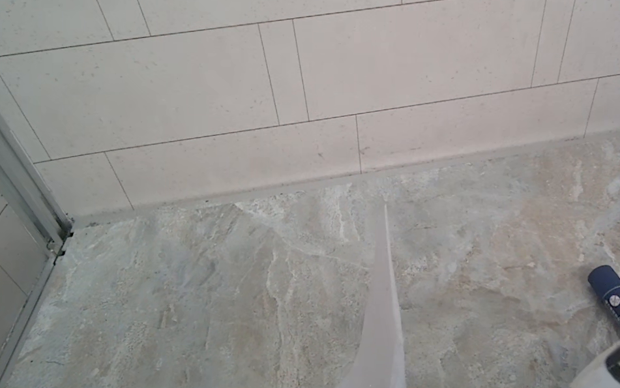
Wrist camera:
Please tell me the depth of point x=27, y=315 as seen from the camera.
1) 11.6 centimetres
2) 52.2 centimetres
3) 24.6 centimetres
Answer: 2) 52.2 centimetres
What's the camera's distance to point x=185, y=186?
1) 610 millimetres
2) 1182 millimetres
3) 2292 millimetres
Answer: 1) 610 millimetres
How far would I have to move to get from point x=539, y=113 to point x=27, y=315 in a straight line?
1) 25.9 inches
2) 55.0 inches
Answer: 1) 25.9 inches
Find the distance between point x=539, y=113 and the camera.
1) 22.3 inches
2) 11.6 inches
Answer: 1) 22.3 inches
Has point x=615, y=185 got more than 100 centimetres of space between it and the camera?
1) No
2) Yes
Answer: 1) No
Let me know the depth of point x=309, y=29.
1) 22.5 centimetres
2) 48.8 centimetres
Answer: 2) 48.8 centimetres
